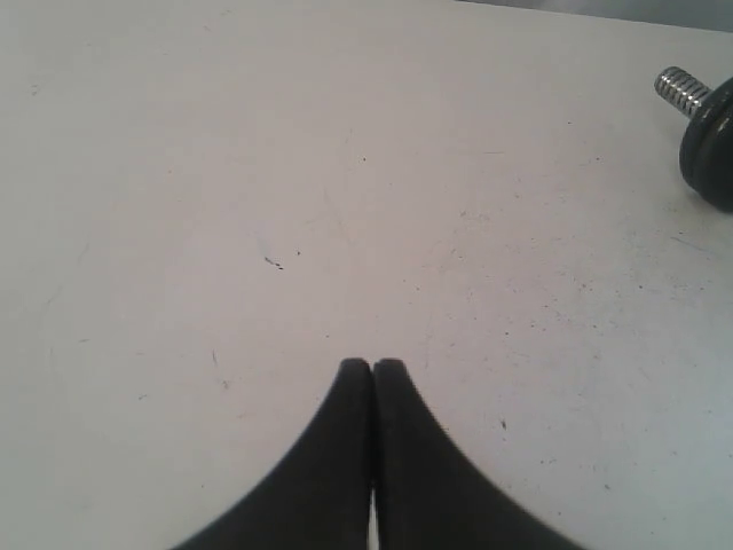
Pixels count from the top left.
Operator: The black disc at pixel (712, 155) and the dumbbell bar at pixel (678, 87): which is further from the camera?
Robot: the dumbbell bar
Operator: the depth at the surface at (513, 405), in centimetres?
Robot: about 26 cm
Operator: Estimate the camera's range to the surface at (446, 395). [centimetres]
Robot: about 26 cm
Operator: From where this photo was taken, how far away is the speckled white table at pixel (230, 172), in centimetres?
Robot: about 36 cm
